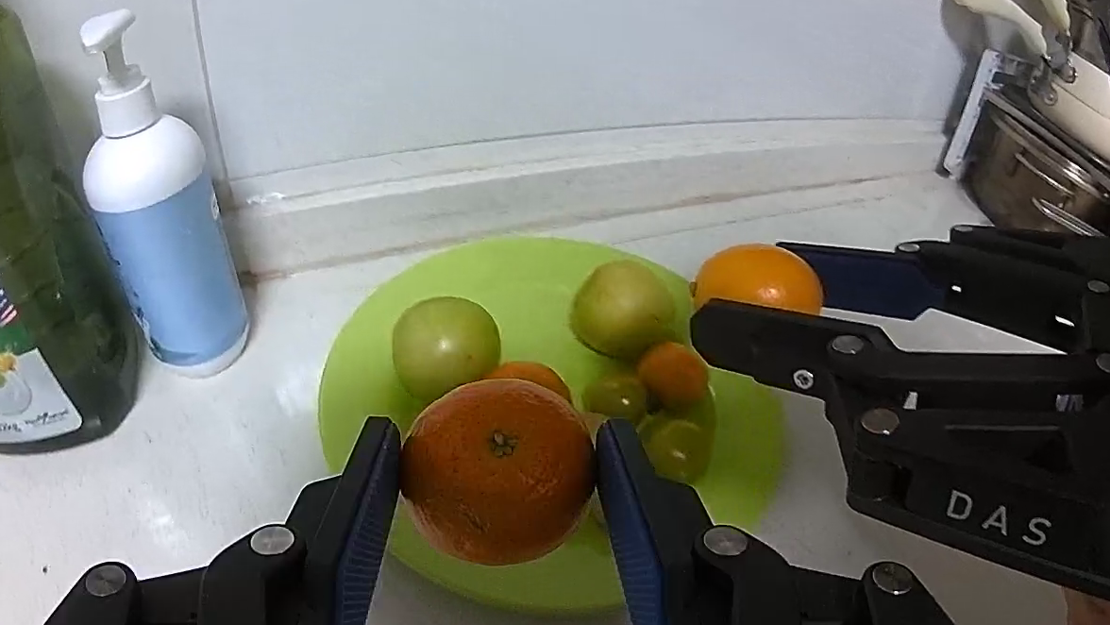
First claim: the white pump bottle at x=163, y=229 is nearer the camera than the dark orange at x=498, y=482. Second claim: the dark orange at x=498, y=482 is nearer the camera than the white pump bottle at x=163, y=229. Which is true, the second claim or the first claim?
the second claim
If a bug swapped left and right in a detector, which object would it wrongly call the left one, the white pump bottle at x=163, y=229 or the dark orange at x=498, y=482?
the dark orange
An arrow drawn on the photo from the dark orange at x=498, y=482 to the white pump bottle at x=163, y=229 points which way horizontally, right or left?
left
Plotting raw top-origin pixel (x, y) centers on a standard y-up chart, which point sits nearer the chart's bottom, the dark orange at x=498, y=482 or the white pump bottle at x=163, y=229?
the white pump bottle
